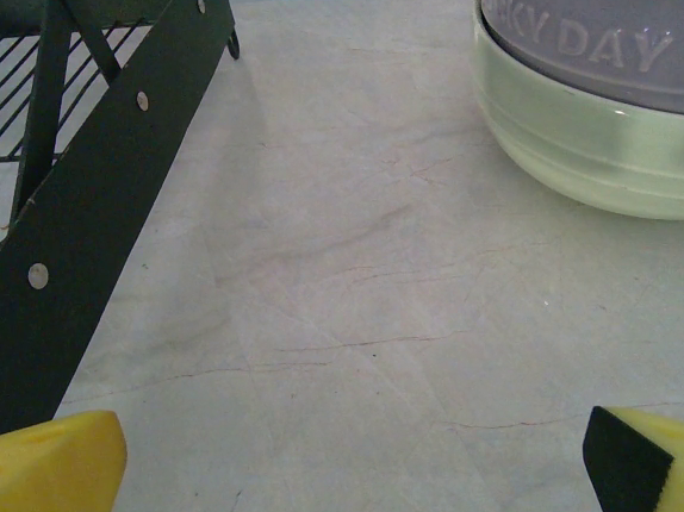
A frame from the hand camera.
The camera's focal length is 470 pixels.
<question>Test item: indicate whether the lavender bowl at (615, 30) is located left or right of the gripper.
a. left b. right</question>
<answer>b</answer>
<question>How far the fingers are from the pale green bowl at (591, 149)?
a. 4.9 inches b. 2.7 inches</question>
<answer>a</answer>
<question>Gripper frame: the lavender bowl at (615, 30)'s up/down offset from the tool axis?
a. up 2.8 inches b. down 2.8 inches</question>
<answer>a</answer>
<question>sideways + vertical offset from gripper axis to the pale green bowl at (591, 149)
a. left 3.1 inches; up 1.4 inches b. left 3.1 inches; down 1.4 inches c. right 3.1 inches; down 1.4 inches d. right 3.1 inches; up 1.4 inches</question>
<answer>d</answer>
